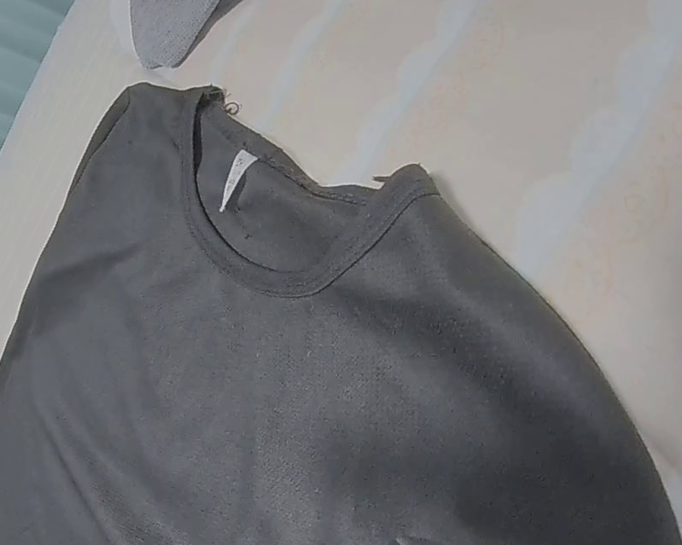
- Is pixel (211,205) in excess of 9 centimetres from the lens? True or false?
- true
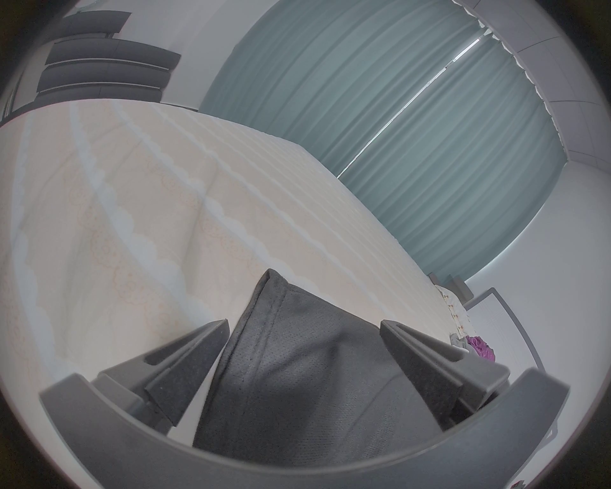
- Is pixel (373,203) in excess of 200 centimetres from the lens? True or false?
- false
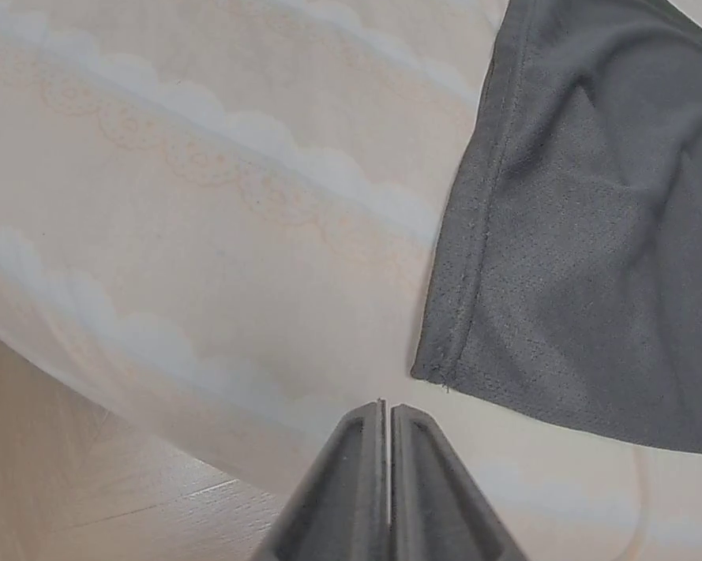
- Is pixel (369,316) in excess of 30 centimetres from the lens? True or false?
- false
